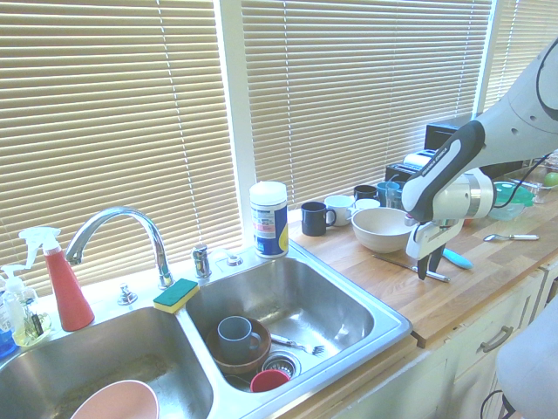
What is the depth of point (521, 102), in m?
0.468
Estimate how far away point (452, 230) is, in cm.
86.9
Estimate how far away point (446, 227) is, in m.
0.816
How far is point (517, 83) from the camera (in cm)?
47.7
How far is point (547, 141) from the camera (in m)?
0.479
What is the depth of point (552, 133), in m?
0.464
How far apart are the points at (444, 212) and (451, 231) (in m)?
0.224
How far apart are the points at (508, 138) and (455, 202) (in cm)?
19.0
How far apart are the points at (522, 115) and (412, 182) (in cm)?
23.9
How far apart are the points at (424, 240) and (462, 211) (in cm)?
13.2
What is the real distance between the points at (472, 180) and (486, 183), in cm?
2.6
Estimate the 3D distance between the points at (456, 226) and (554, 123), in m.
0.464
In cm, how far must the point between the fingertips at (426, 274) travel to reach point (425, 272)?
4.8
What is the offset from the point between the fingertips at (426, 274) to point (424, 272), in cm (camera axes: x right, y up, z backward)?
-2.6, 1.3, 4.4
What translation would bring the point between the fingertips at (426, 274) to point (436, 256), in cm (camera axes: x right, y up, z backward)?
2.2, 5.0, 0.8
